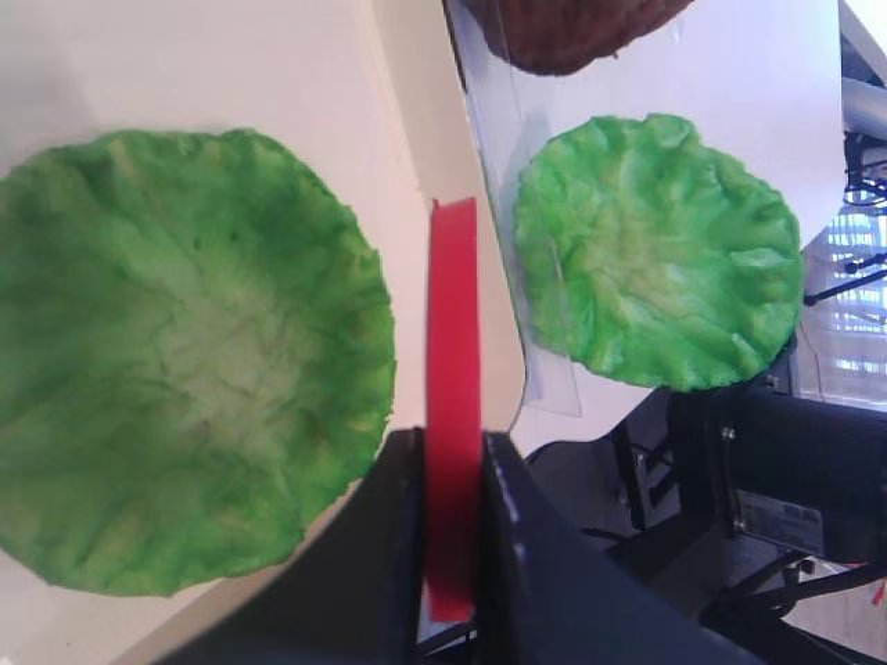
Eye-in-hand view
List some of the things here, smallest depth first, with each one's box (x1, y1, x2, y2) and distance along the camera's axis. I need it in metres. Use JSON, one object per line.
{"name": "green lettuce leaf", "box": [0, 130, 395, 594], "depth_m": 0.171}
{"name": "white cutting board", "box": [0, 0, 427, 665], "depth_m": 0.207}
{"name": "green lettuce leaf", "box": [514, 115, 802, 391], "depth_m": 0.262}

